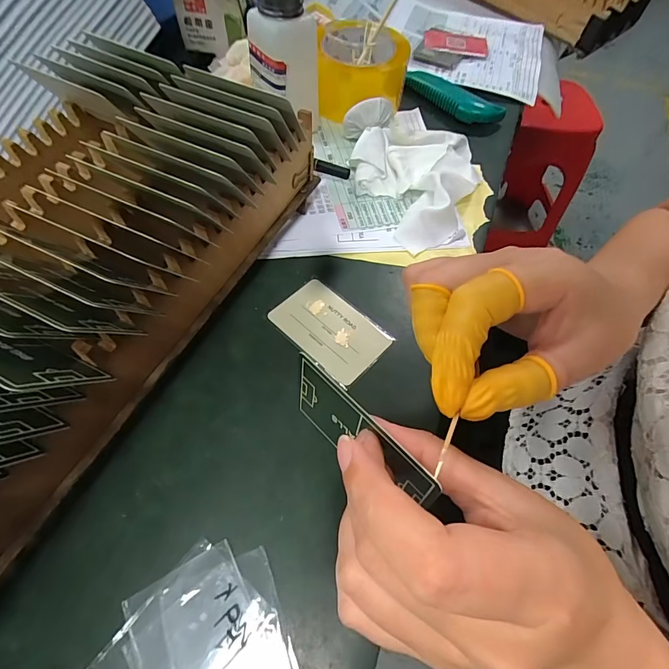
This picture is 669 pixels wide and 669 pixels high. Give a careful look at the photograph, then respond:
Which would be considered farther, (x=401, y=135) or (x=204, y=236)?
(x=401, y=135)

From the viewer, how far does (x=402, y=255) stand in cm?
33.6

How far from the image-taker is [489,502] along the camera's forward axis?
0.149 m

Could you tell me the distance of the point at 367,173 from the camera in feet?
1.204

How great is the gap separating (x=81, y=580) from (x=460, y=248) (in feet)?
1.156

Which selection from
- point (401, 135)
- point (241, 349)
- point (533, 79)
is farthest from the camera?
point (533, 79)

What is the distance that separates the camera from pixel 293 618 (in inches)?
7.92

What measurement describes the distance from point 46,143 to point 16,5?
6.89 inches

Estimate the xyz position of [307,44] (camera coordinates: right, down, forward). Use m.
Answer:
(-0.025, -0.268, 0.356)

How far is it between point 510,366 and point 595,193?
1.761 meters

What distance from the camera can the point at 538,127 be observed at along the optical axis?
929 millimetres

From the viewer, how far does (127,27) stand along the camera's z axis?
0.397m

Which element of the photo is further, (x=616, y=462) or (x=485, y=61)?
(x=485, y=61)

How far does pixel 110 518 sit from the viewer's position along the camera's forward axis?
221 mm

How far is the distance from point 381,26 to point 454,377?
427 mm

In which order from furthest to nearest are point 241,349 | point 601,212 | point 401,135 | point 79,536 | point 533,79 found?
point 601,212 > point 533,79 > point 401,135 > point 241,349 > point 79,536

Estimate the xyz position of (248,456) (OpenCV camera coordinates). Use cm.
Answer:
(-5.4, 7.7, 24.4)

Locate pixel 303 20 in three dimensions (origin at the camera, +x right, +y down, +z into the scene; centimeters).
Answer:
(-2.7, -27.1, 33.3)

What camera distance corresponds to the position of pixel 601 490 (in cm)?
28.8

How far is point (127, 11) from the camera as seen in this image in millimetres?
384

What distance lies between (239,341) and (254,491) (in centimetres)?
10.5

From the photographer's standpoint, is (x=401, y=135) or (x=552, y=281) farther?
(x=401, y=135)

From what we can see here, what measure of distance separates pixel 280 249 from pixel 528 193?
1.302m
